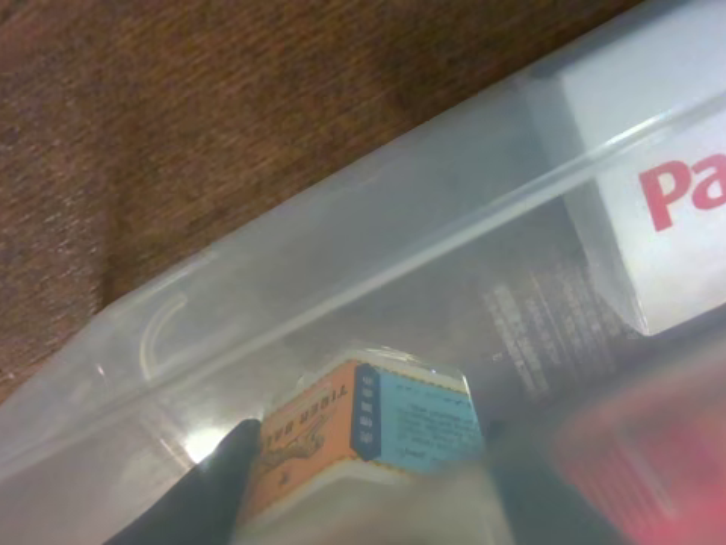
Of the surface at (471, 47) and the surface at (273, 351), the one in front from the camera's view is the surface at (471, 47).
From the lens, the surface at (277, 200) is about 4.1 inches away.
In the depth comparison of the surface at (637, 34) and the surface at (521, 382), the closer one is the surface at (637, 34).
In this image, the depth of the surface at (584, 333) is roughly 4.5 inches.
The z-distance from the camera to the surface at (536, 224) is 4.1 inches.
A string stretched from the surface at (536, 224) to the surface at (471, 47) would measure 1.5 inches.
